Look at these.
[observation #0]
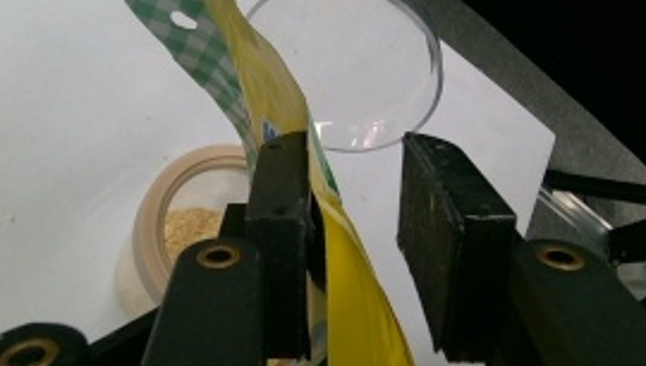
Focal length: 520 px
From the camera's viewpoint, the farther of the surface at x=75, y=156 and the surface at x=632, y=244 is the surface at x=632, y=244.
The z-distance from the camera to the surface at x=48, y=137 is 28.1 cm.
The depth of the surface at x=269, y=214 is 8.0 cm.
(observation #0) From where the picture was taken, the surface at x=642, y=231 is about 138.0 cm away.
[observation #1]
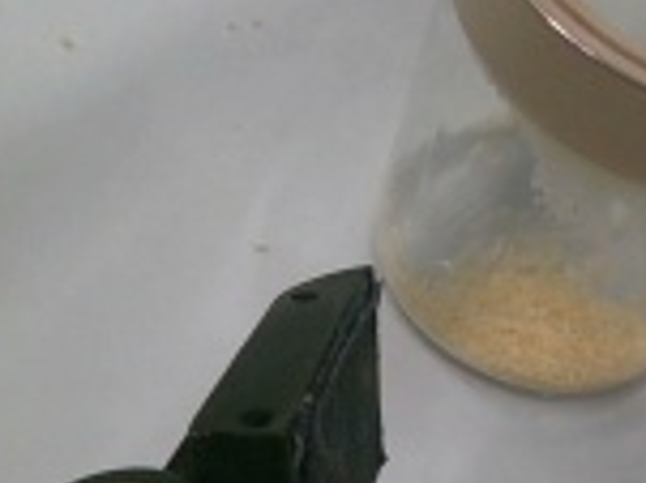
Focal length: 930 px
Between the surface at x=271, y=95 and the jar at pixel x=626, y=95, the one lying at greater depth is the surface at x=271, y=95.
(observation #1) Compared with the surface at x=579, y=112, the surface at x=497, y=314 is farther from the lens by 5.3 cm.
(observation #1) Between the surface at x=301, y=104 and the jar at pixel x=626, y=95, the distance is 11.5 cm.
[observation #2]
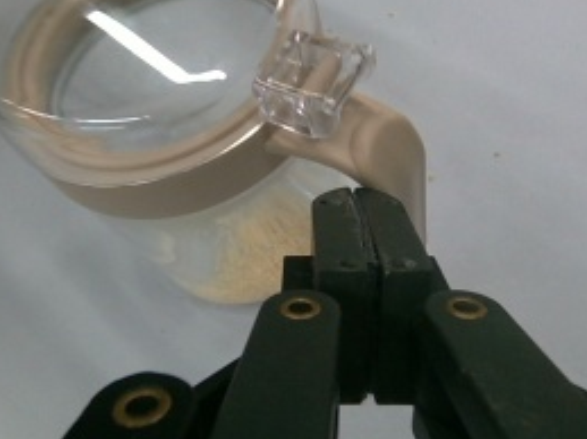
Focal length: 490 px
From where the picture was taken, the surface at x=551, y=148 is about 17.8 cm away.
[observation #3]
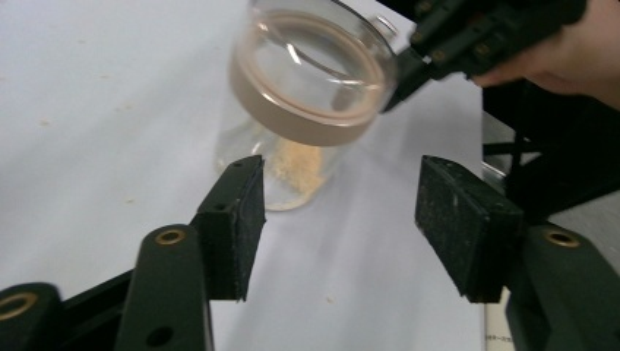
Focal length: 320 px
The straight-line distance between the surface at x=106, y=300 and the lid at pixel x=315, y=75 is 10.2 cm.
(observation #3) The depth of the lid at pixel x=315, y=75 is 12.8 cm.
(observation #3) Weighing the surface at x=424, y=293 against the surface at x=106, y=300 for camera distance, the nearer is the surface at x=106, y=300.
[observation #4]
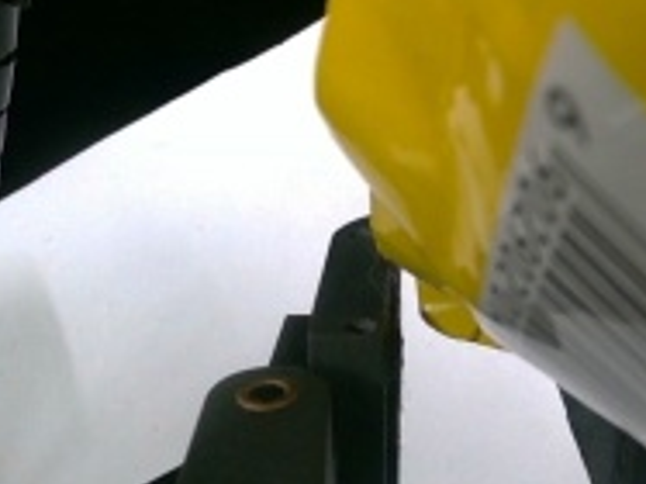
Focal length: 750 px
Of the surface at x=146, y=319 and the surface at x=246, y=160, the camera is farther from the surface at x=246, y=160.
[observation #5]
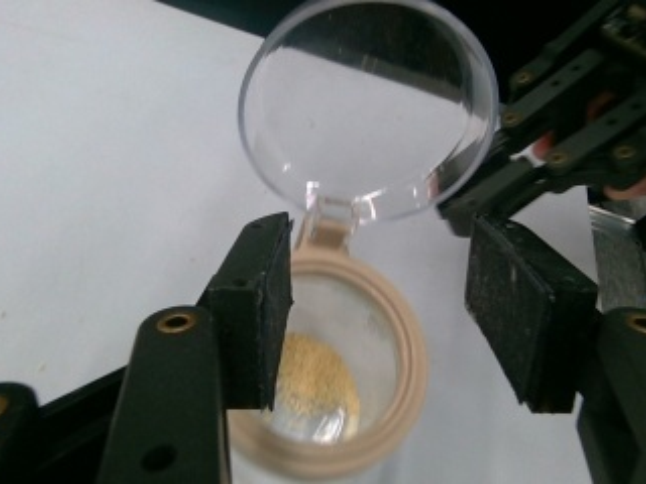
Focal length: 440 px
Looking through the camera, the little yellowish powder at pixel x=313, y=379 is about 23.8 cm away.
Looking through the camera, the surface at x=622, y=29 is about 16.7 cm away.
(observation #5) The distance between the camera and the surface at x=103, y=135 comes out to 29.5 cm.
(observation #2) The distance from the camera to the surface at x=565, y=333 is 15.0 cm.
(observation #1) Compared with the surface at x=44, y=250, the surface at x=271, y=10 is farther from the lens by 5.0 cm.
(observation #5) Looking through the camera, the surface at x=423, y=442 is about 23.2 cm away.
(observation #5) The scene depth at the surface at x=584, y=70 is 17.6 cm.
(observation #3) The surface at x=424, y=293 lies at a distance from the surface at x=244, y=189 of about 18.7 cm.
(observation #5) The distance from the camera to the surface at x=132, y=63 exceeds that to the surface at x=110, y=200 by 6.6 cm.
